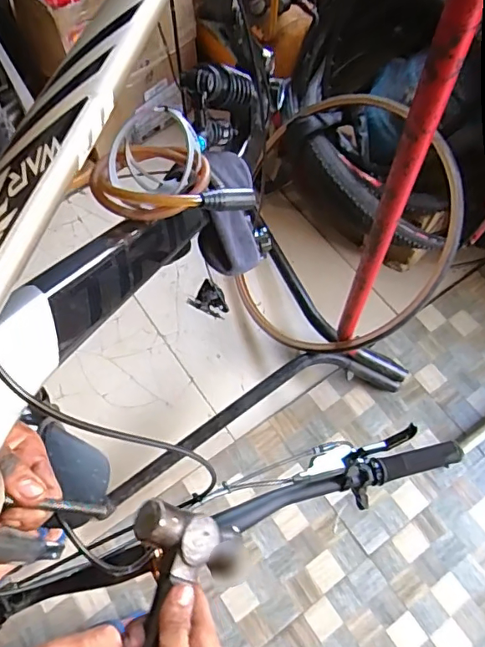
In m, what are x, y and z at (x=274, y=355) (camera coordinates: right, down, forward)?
(0.085, 0.085, 1.326)

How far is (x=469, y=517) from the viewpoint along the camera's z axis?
47.06 inches

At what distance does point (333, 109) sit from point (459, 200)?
45.1 cm

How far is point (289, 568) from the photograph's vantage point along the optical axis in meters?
1.153

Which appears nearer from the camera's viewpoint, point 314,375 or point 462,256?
point 314,375

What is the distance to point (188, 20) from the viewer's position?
1423mm

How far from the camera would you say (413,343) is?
4.562ft

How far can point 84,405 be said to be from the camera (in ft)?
4.231

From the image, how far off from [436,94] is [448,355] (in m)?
0.937

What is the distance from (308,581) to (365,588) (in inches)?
5.04

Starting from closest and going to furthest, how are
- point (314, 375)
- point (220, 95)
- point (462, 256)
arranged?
point (220, 95) → point (314, 375) → point (462, 256)

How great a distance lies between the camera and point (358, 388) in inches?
51.98

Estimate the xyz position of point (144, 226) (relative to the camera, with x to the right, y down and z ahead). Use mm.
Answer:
(-90, -89, 457)

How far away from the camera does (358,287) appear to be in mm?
972

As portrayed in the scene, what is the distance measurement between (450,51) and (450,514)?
3.417ft

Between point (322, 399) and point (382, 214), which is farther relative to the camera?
point (322, 399)

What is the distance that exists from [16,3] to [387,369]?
4.367 feet

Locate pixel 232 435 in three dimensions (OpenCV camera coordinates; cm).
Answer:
(-2.6, 28.3, 125.8)

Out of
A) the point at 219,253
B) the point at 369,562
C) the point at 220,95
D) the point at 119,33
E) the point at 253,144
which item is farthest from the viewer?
the point at 369,562

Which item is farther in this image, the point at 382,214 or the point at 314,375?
the point at 314,375

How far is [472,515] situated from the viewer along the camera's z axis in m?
1.199

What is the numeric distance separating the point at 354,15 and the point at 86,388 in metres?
1.228

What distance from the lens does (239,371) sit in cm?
133.4
